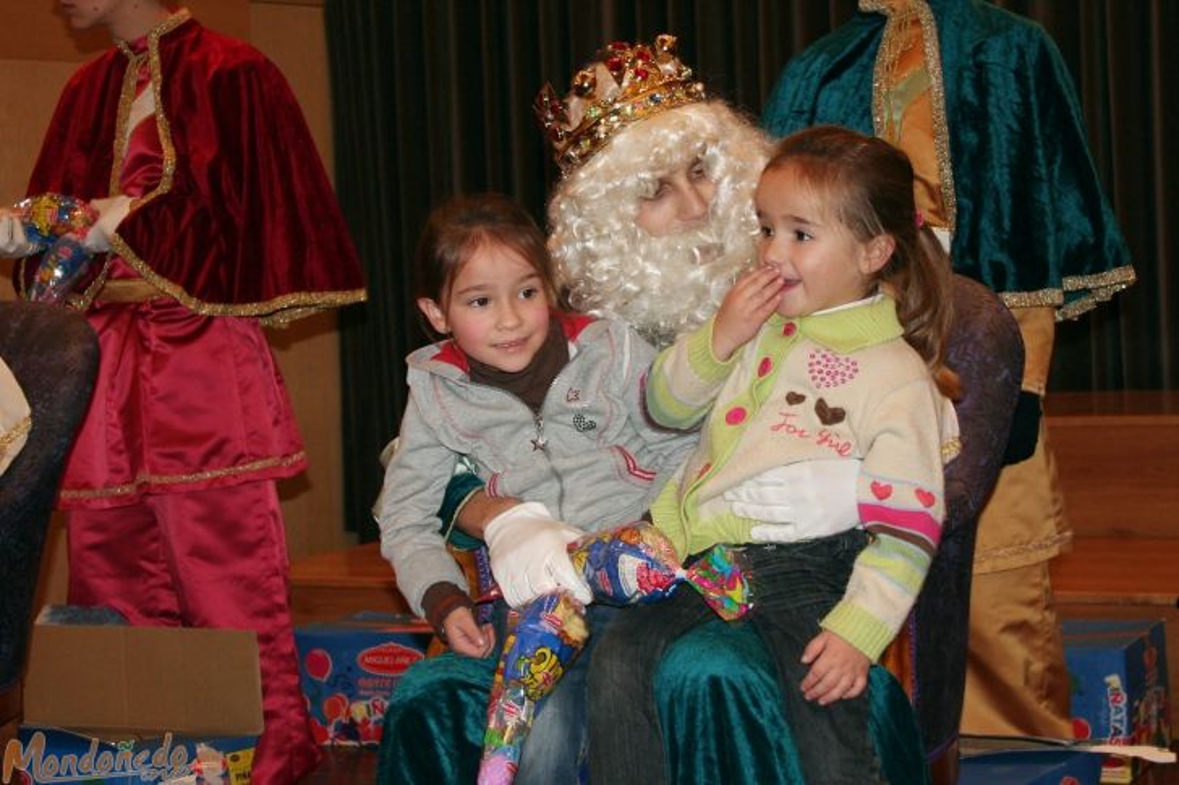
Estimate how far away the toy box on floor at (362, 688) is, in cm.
380.1
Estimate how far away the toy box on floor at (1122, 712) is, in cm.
323.6
